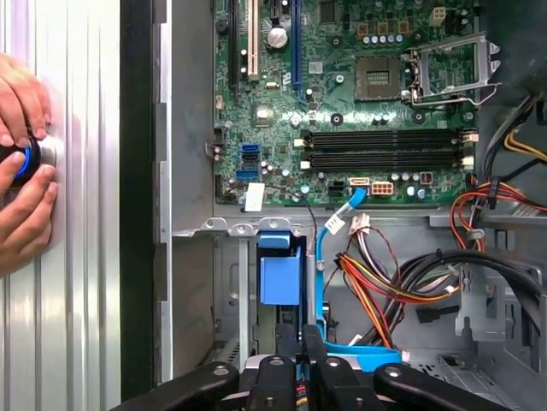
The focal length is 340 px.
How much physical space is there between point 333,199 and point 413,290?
0.347 feet

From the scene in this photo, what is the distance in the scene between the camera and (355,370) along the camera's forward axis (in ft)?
0.36

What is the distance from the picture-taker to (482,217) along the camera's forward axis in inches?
11.28

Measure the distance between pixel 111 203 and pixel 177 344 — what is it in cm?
20.0

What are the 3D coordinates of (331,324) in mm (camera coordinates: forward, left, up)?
(327, -57, -108)

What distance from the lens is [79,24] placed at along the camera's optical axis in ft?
1.24

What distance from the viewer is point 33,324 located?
384 millimetres

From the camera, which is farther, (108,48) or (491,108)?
(108,48)

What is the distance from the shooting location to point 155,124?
185 millimetres

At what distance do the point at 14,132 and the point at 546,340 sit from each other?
45.7cm

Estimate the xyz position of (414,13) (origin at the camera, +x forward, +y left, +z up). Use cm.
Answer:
(31.4, -13.3, 18.6)

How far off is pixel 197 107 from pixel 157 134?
127mm

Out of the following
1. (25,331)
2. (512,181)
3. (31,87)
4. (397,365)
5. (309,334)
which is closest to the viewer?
(397,365)

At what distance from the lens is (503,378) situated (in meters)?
0.27

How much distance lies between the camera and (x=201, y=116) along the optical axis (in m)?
0.31

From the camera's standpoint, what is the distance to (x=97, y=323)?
373mm

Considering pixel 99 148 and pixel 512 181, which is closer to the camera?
pixel 512 181

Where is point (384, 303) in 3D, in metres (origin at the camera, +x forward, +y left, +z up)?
(0.293, -0.098, -0.080)

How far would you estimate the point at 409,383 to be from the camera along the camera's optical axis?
0.328 feet

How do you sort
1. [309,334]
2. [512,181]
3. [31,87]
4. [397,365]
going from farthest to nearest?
[31,87], [512,181], [309,334], [397,365]

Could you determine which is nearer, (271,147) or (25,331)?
(271,147)

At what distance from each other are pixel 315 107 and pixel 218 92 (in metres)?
0.10

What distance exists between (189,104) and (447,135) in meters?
0.23
